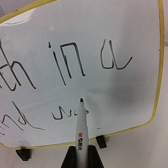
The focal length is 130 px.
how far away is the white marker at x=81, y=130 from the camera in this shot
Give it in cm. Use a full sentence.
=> The camera is separated from the white marker at x=81, y=130 by 9.9 cm.
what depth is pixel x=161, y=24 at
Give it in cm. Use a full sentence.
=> Pixel x=161, y=24 appears at a camera distance of 11.0 cm.
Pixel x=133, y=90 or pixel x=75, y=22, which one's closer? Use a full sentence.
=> Comparing how far pixel x=75, y=22 and pixel x=133, y=90 are from the camera, the nearer is pixel x=75, y=22.
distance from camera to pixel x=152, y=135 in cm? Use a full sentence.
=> The distance between the lens and pixel x=152, y=135 is 21.5 cm.
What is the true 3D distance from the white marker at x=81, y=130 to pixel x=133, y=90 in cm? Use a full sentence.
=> The white marker at x=81, y=130 and pixel x=133, y=90 sit about 9.3 cm from each other.
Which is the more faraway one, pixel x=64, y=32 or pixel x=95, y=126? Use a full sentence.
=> Comparing pixel x=95, y=126 and pixel x=64, y=32, the more distant object is pixel x=95, y=126.
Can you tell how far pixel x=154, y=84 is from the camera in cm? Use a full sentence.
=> Relative to the camera, pixel x=154, y=84 sits at a depth of 15.6 cm.
